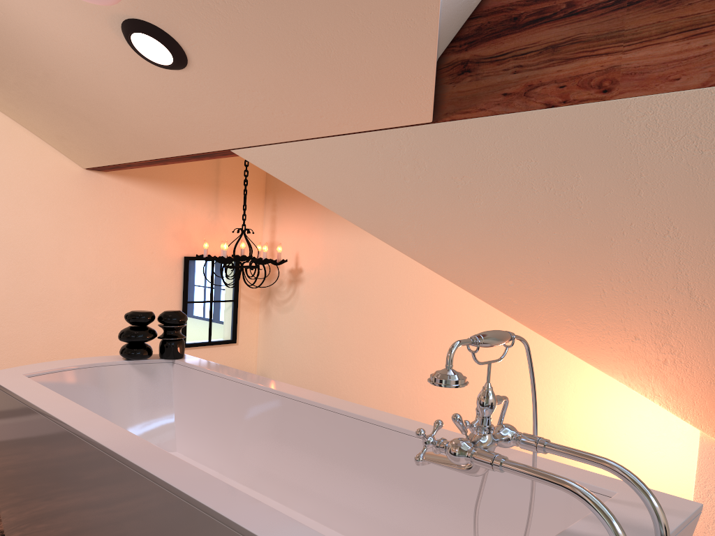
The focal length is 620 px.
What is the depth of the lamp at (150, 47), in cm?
211.5
